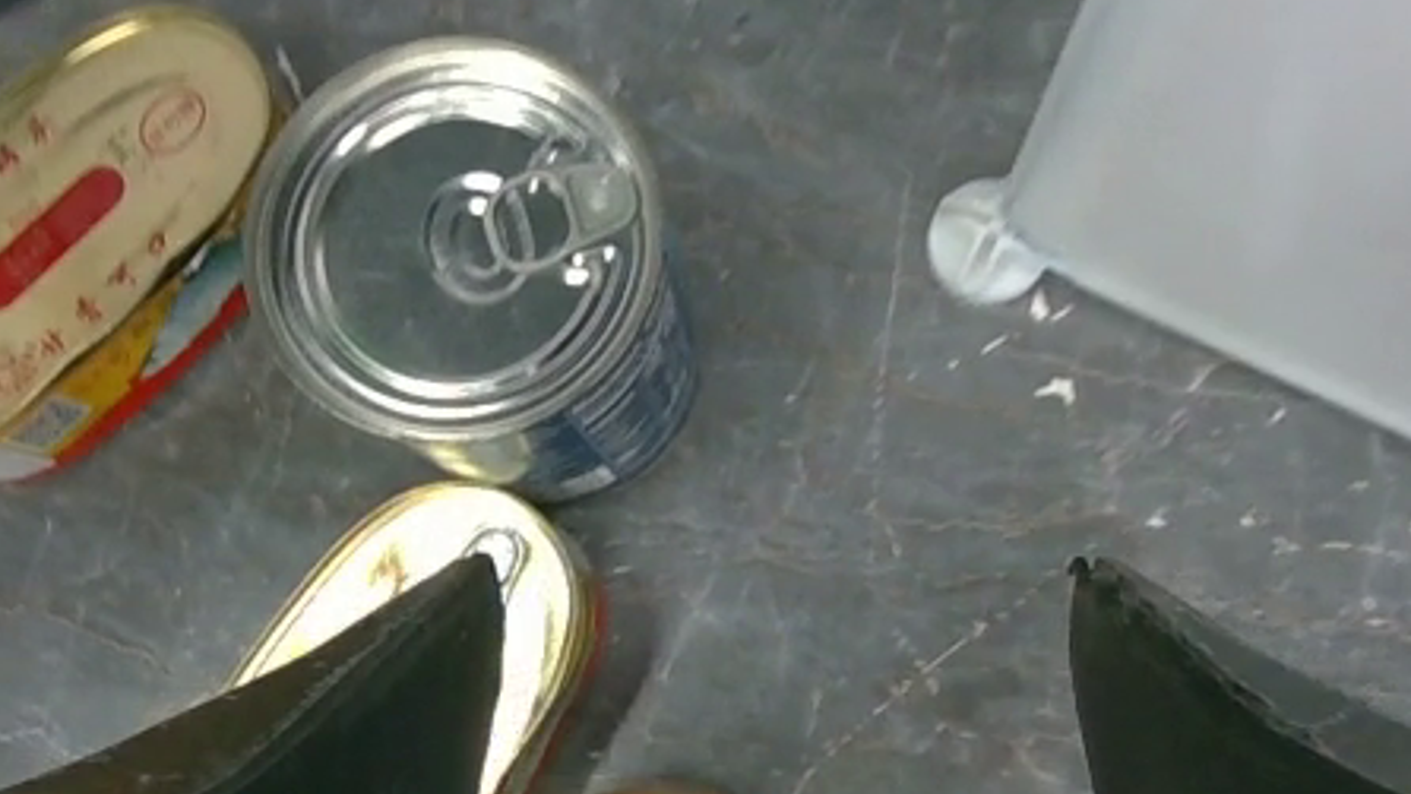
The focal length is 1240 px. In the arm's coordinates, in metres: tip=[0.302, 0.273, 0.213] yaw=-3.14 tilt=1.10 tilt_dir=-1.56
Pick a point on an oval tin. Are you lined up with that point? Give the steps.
Oval tin: pixel (33, 283)
Going straight down, the gripper lands at: (790, 672)
Offset right in the image ≈ -0.199 m
Offset up in the image ≈ 0.098 m
Image right, in the arm's axes = (cos(yaw), sin(yaw)) = (cos(-3.14), sin(-3.14)) = (-1.000, -0.002)
Image up, in the arm's axes = (-sin(yaw), cos(yaw)) = (0.002, -1.000)
Move = offset right × image right + offset up × image up = -0.199 × (-1.000, -0.002) + 0.098 × (0.002, -1.000) = (0.199, -0.098) m
Target = tip + move = (0.302, 0.273) + (0.199, -0.098) = (0.501, 0.175) m
Distance to move = √(0.199² + (-0.098)²) = 0.222 m
Lined up (within 0.02 m)? 0.222 ≥ 0.02, so no
